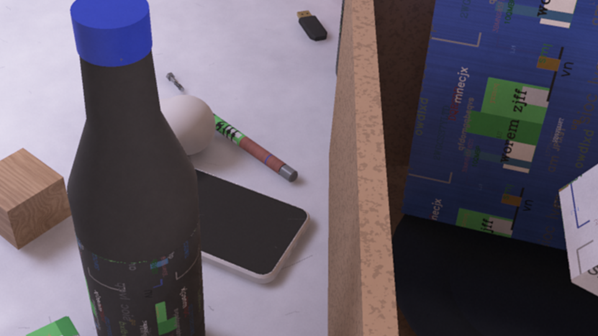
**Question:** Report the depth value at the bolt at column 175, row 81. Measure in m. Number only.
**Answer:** 0.640

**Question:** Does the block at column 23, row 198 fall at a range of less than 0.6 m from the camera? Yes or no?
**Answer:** yes

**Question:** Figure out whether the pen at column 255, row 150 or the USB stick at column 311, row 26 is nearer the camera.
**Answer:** pen

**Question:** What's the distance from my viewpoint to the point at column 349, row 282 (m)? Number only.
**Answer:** 0.331

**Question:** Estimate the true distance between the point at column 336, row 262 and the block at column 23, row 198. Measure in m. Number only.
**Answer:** 0.210

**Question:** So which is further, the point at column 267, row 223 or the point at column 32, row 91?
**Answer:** point at column 32, row 91

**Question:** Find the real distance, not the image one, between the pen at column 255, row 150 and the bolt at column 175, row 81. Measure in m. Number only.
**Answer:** 0.114

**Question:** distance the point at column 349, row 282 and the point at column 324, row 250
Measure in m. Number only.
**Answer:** 0.185

